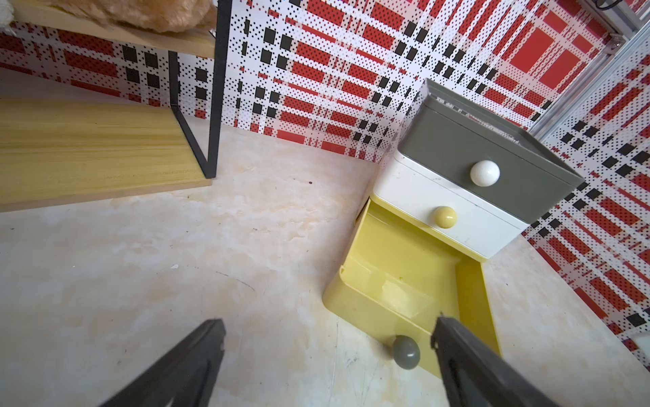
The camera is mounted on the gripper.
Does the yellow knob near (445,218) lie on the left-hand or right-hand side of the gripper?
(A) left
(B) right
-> (B)
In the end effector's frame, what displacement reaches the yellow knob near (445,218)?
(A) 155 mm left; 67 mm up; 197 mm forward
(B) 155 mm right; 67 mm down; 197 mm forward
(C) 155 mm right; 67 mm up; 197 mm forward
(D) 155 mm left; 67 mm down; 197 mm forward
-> (B)
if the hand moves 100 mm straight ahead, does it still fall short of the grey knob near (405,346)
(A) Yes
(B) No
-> (B)
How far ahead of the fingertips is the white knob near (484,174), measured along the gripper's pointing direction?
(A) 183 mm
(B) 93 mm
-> (A)
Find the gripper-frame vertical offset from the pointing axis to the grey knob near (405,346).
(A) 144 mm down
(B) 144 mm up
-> (A)
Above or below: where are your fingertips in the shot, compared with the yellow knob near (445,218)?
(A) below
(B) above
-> (A)
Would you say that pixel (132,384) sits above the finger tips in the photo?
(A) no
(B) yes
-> (A)
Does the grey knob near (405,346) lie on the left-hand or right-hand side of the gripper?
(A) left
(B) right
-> (B)
